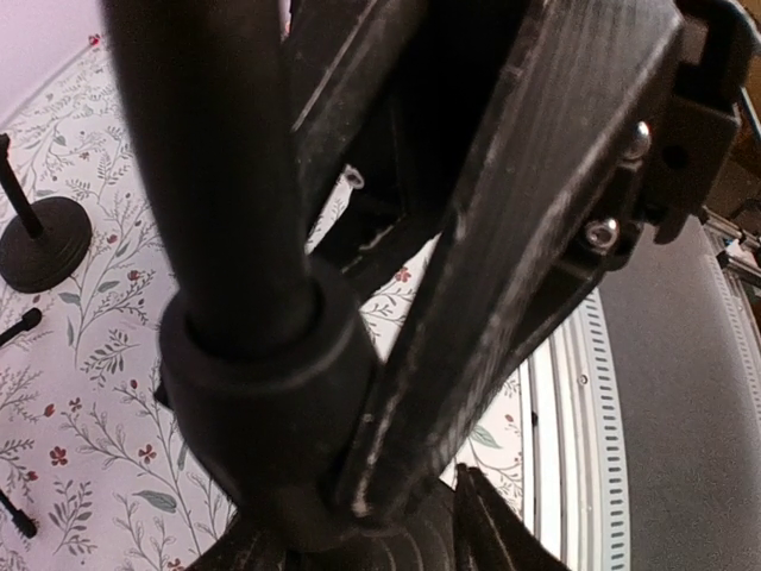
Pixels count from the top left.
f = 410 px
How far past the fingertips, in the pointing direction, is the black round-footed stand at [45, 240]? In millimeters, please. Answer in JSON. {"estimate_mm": 223}
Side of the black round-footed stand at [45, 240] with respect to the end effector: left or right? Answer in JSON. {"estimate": "left"}
